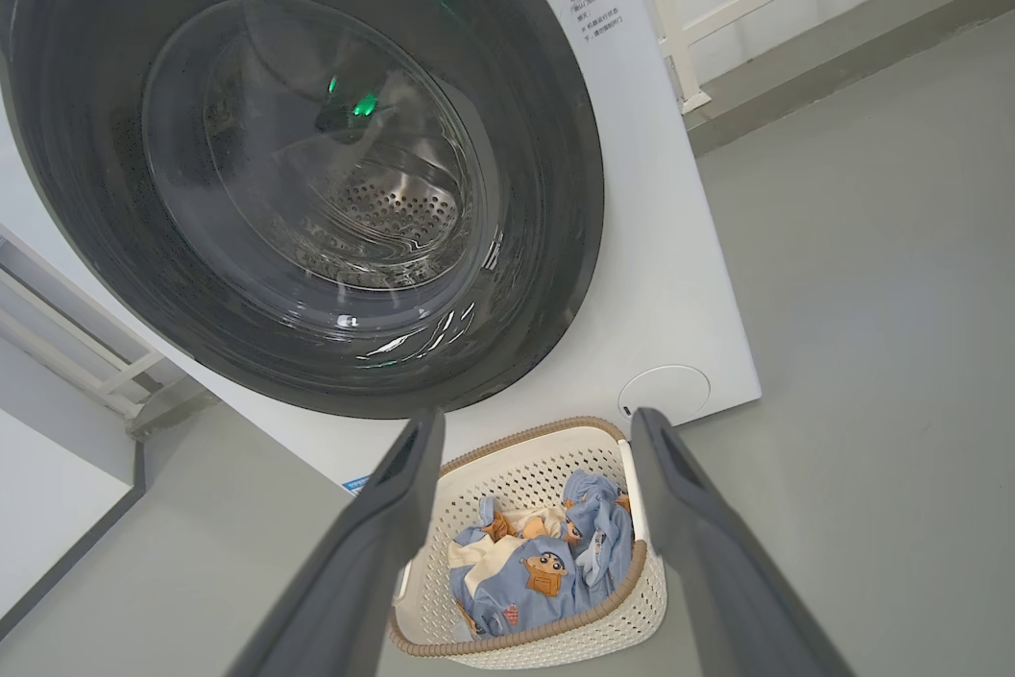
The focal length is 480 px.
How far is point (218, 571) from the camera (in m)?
0.879
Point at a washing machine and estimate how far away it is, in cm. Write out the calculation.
Pixel: (363, 190)
Opposite edges: (17, 245), (718, 245)
Size in the image = 718 - 17 = 701 px
Real size: about 63.5 cm
Depth = focal length * real size / size in the image = 480 * 63.5 / 701 = 43.5 cm
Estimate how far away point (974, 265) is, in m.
0.547
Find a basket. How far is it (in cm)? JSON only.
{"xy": [517, 469], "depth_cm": 57.2}
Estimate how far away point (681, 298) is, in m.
0.457
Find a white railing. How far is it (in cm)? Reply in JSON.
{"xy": [679, 35], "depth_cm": 100.0}
